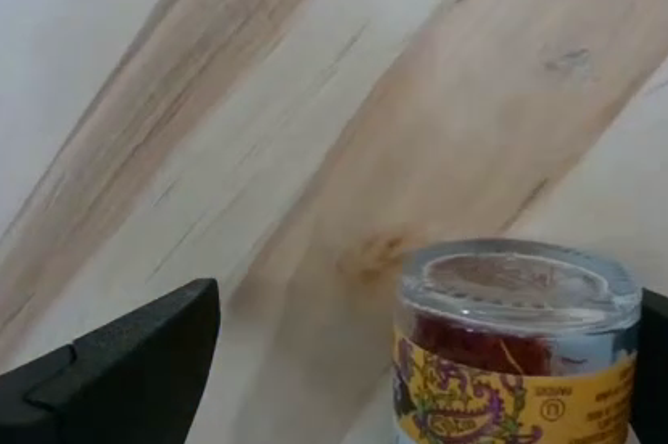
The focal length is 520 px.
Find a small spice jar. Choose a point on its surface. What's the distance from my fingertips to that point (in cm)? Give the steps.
Where the fingertips would meet: at (404, 298), depth: about 11.0 cm
Small spice jar: at (511, 372), depth: about 7.4 cm
Ahead = object depth - fingertip depth = 7.4 - 11.0 = -3.6 cm
Right of the fingertips: about 1.2 cm
Down from the fingertips: about 0.4 cm
Straight-line distance = sqrt(ahead^2 + right^2 + down^2) = sqrt((-3.6)^2 + 1.2^2 + 0.4^2) = 3.8 cm
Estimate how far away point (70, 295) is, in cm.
11.2
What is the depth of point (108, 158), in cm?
10.6
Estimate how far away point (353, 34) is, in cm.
10.2
